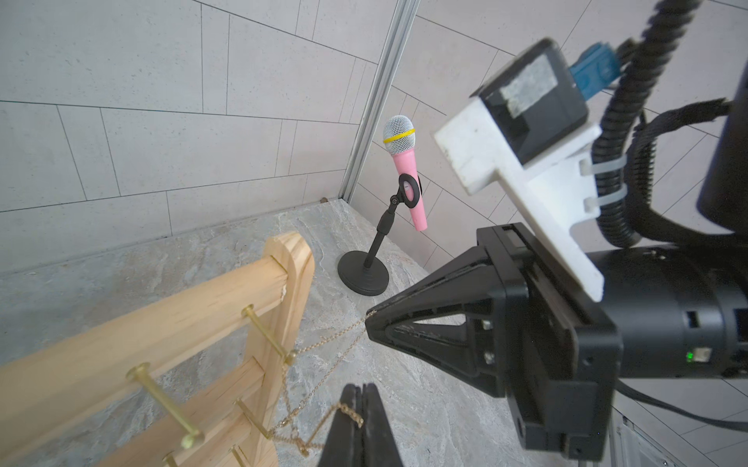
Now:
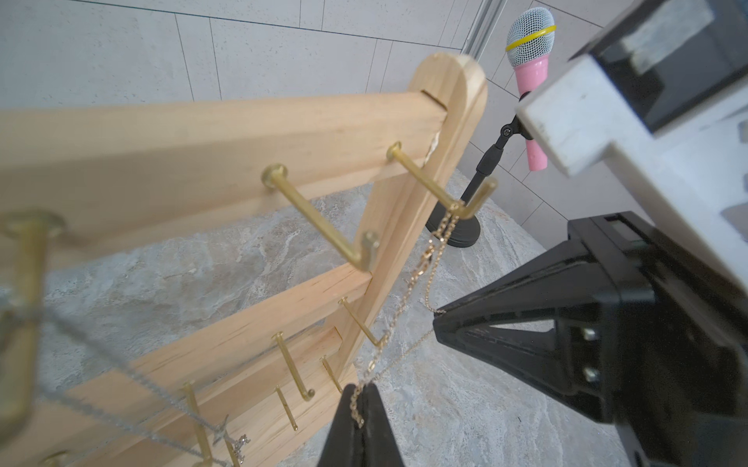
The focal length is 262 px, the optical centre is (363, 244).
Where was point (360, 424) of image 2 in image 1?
on the gripper
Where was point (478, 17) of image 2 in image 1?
[369, 102]
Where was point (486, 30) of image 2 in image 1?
[377, 112]
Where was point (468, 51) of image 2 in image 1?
[364, 127]
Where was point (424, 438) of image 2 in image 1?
out of view
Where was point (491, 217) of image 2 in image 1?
[398, 263]
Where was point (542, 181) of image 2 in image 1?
[434, 229]
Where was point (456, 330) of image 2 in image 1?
moved
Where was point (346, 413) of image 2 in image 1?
on the gripper
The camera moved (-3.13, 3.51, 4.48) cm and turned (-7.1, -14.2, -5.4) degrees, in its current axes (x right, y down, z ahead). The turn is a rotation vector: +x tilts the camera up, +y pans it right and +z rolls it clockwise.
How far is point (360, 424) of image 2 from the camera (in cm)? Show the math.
Same point in image 1: it moves with the camera, so can't triangulate
Estimated depth ≈ 7.3 cm
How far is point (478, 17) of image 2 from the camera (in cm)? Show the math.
Same point in image 1: (369, 102)
Lens distortion: small, but non-square pixels can throw off triangulation
Estimated depth ≈ 52.5 cm
